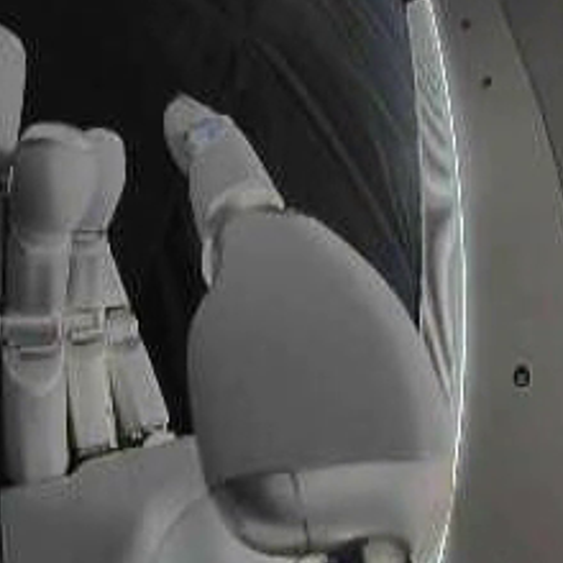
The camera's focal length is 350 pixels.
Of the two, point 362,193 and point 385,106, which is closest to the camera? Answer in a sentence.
From the camera's viewpoint, the closer of point 362,193 and point 385,106 is point 362,193.
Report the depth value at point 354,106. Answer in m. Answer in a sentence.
The distance between the camera and point 354,106 comes out to 1.43 metres.
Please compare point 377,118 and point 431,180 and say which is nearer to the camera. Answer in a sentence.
In the depth comparison of point 377,118 and point 431,180, the closer one is point 377,118.
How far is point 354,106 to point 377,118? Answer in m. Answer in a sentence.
Measured point to point, point 354,106 and point 377,118 are 0.28 metres apart.
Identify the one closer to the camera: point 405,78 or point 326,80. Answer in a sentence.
Between point 405,78 and point 326,80, the one that comes first in depth is point 326,80.
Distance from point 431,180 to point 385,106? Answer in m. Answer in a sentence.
Between point 385,106 and point 431,180, the distance is 0.65 metres.
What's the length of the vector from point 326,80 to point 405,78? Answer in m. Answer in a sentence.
Point 405,78 lies at a distance from point 326,80 of about 1.24 metres.
